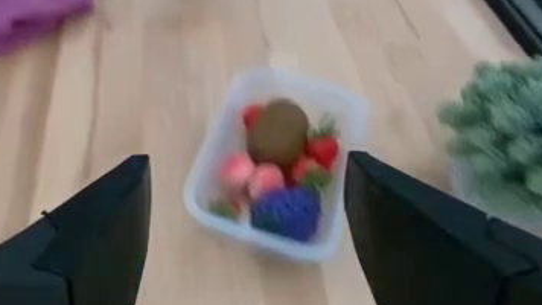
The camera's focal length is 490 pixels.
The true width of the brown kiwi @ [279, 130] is five centimetres.
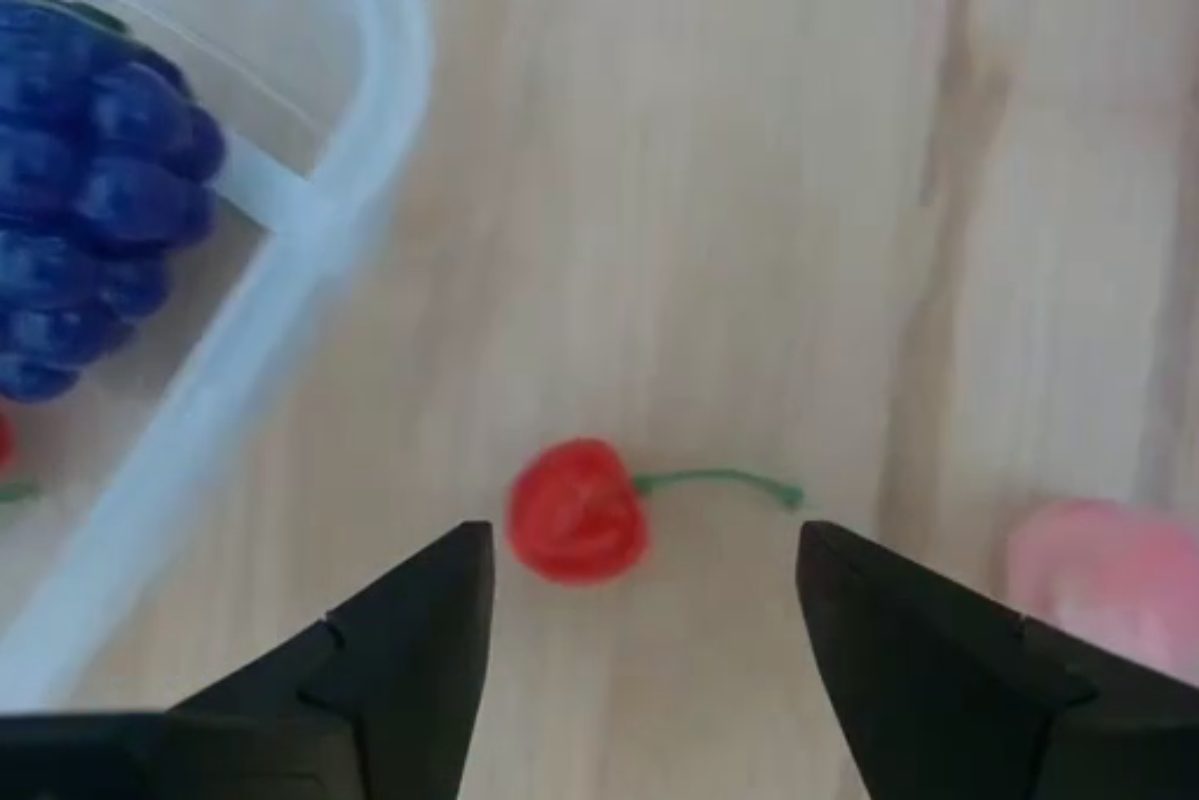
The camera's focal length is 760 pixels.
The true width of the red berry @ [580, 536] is two centimetres.
